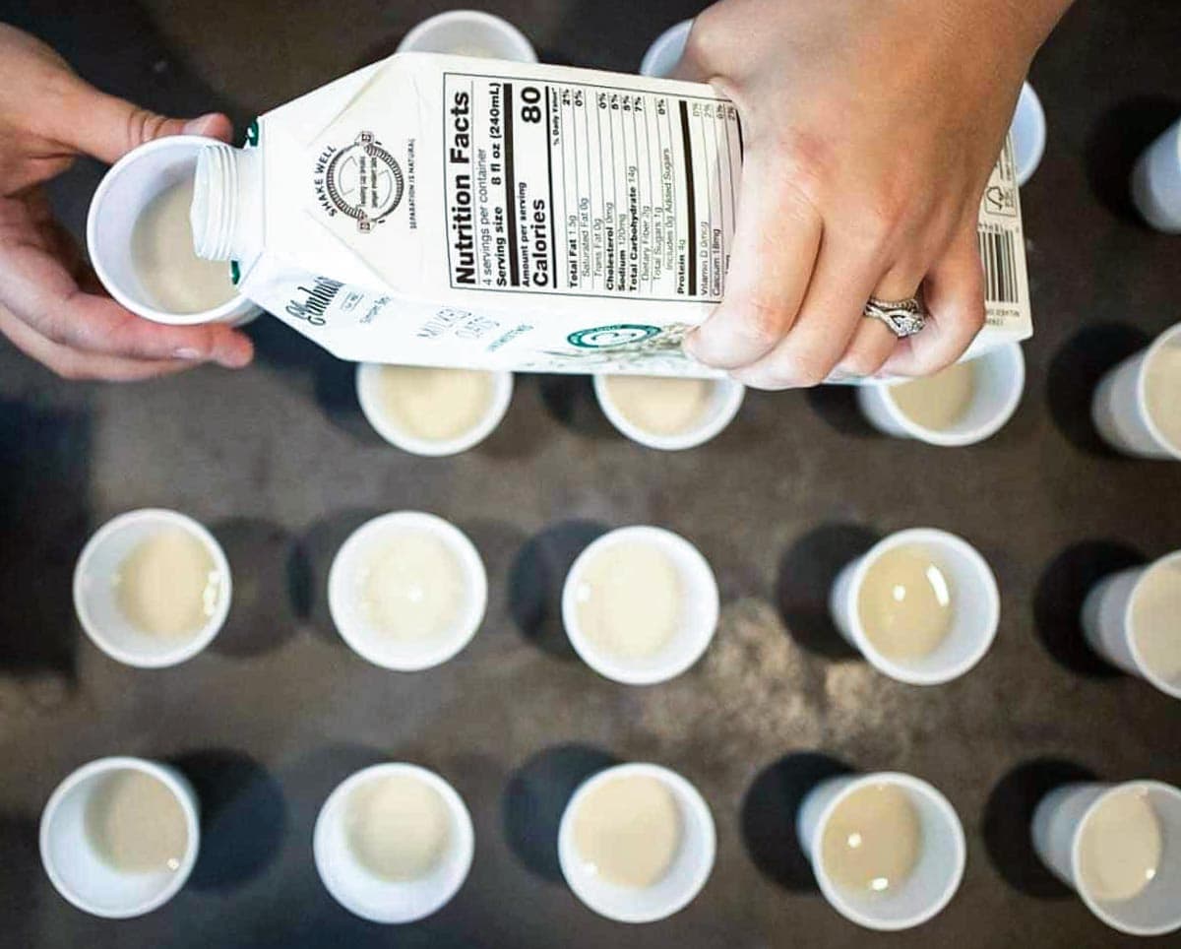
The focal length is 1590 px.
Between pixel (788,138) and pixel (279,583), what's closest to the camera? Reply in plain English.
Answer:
When pixel (788,138) and pixel (279,583) are compared by distance to the camera, the closer is pixel (788,138).
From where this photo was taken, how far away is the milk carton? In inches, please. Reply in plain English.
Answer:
In this image, the depth of the milk carton is roughly 17.4 inches.
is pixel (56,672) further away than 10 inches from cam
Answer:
Yes
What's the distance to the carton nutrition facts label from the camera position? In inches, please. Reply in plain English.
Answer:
The carton nutrition facts label appears at a camera distance of 17.6 inches.
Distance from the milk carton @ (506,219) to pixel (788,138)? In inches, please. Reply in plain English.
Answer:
Pixel (788,138) and the milk carton @ (506,219) sit about 3.4 inches from each other.
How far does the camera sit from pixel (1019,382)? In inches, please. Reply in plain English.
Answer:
The depth of pixel (1019,382) is 24.2 inches.
